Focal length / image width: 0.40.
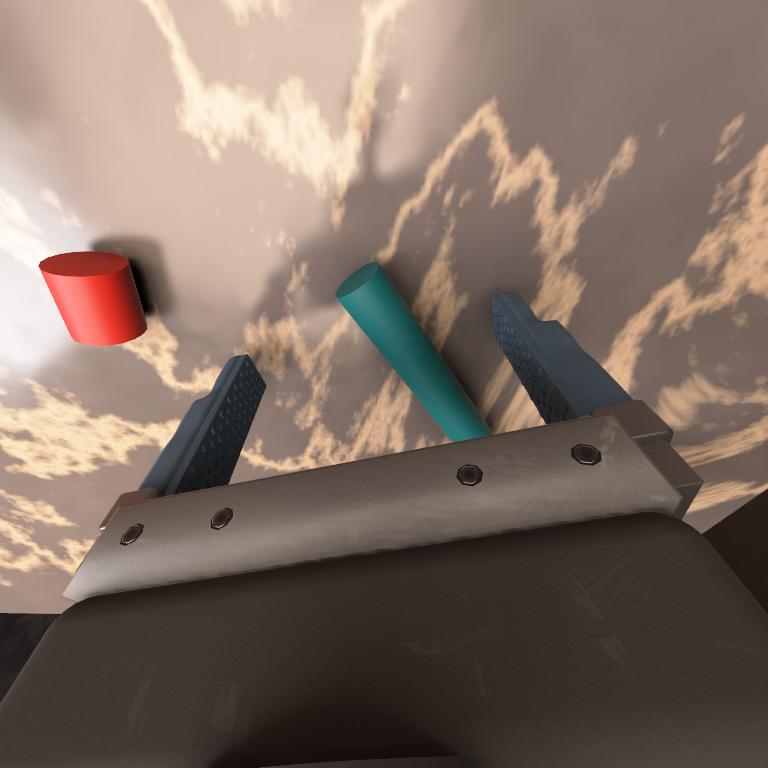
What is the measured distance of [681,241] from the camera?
14.0 cm

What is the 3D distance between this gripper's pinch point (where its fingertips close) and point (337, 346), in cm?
2.0

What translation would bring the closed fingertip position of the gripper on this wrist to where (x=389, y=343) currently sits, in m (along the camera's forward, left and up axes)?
(-0.013, -0.009, -0.001)

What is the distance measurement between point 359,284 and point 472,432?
0.322 feet

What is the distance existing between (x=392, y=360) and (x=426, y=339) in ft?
0.06

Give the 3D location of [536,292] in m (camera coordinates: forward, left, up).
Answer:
(0.152, -0.069, 0.042)

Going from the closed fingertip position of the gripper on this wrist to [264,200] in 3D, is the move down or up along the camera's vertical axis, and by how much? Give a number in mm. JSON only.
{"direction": "up", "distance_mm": 50}

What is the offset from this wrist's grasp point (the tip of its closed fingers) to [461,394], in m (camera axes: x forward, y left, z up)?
(0.013, -0.045, -0.024)

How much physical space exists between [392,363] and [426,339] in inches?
0.73

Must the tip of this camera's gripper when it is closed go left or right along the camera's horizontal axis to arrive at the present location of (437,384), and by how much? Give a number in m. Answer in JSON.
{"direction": "right", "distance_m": 0.031}

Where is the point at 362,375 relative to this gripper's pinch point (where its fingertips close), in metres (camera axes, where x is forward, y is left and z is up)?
(0.023, 0.005, -0.014)

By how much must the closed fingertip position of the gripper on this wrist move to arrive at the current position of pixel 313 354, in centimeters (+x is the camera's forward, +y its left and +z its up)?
(1.4, 2.9, -0.4)

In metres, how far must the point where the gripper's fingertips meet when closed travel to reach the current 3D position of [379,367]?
0.02

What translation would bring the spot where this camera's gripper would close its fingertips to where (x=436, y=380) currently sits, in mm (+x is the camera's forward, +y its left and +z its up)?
(1, -31, -17)

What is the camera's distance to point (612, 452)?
59 millimetres

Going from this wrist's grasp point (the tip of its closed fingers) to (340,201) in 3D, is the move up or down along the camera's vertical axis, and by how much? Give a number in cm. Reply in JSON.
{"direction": "up", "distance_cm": 5.1}

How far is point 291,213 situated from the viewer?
128mm

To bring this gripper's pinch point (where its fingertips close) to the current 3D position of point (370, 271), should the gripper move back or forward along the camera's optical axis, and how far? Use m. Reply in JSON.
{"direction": "back", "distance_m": 0.023}

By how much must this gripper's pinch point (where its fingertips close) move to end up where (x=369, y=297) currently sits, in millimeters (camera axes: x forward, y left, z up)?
(-26, -1, 15)

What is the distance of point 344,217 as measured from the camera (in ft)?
0.42
